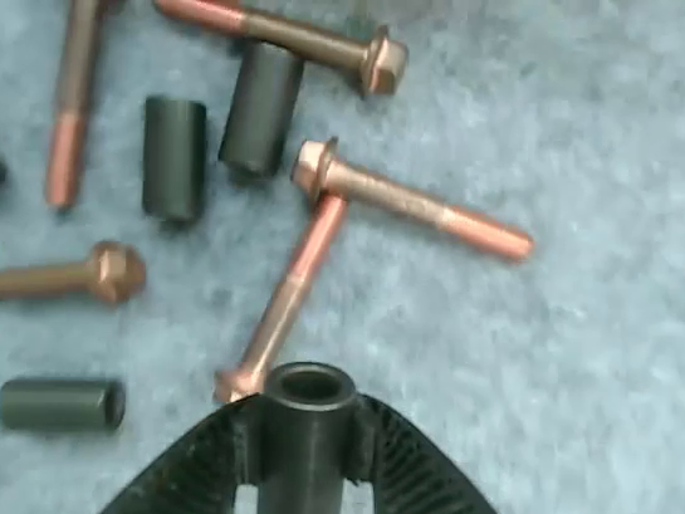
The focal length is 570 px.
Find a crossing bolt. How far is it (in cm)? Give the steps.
Location: (416, 200)
Edges: (297, 161), (496, 221)
Size in pixels = sqrt((496 - 297)**2 + (221 - 161)**2) = 208 px
True size ~ 6.1 cm
Distance = focal length * true size / size in pixels = 570 * 6.1 / 208 = 16.7 cm
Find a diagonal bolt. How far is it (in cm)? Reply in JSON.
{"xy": [283, 294], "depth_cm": 17.2}
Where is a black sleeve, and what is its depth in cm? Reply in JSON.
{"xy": [298, 459], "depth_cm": 11.4}
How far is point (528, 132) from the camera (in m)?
0.169
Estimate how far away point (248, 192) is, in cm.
17.6
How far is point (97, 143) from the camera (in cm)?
17.5
